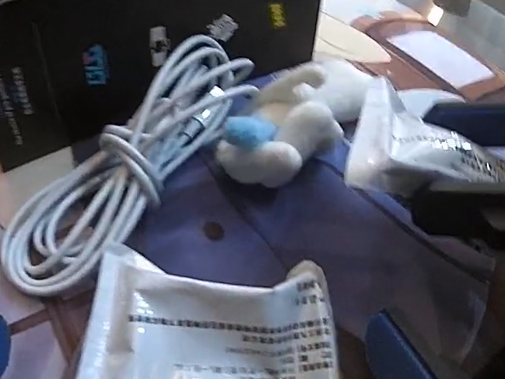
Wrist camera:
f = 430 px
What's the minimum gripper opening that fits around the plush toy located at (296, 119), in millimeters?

32 millimeters

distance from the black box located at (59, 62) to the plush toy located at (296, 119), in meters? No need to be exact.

0.09 meters

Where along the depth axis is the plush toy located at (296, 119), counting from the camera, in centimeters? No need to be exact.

15 centimeters

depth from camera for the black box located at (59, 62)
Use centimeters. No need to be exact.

16 centimeters

